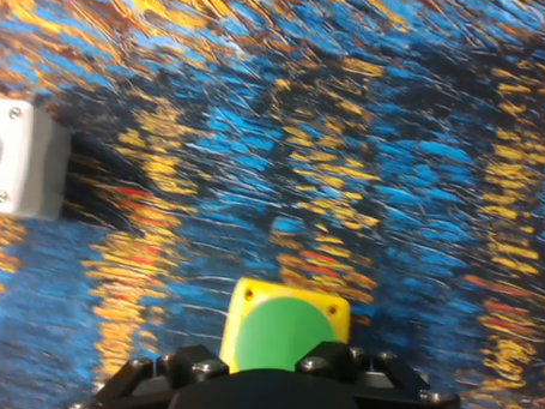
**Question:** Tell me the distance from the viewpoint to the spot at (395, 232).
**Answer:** About 40.8cm.

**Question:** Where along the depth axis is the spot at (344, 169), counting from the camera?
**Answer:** Somewhere near 41.2cm.

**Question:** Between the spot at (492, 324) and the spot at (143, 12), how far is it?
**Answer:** Roughly 35.6cm in a straight line.

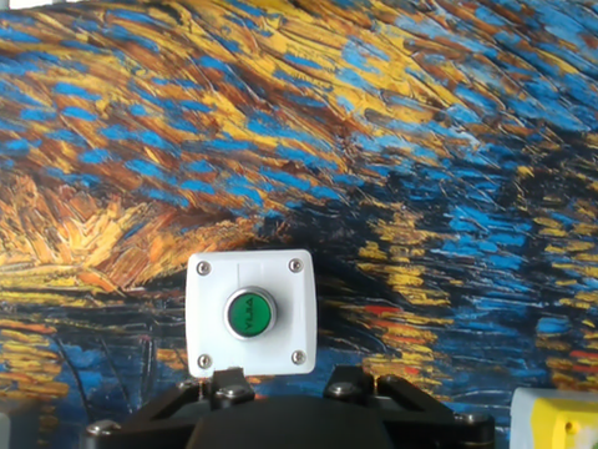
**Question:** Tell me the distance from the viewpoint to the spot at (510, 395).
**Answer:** About 39.0cm.

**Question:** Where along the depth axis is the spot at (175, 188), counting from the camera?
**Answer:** Somewhere near 39.4cm.

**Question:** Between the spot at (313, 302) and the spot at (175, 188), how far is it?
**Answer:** Roughly 13.9cm in a straight line.

